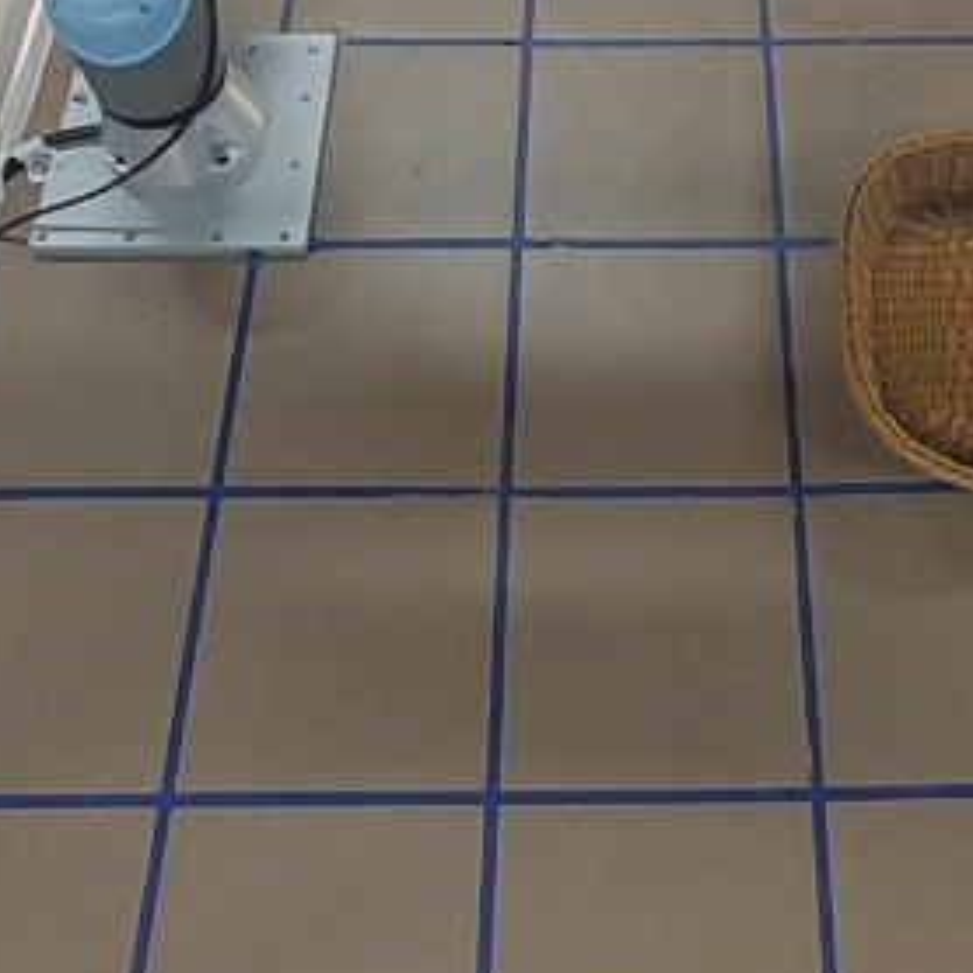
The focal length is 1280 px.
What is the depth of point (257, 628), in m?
1.009
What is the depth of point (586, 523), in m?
1.054
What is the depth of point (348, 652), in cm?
100.1
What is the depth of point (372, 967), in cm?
89.2
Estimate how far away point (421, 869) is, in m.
0.922
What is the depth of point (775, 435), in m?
1.087
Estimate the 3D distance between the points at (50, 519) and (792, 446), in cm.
61.6
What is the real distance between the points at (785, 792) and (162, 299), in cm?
68.2
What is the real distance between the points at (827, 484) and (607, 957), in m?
0.392
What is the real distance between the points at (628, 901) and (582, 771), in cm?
9.4
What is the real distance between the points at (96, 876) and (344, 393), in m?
0.407
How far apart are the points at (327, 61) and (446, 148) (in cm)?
16.4
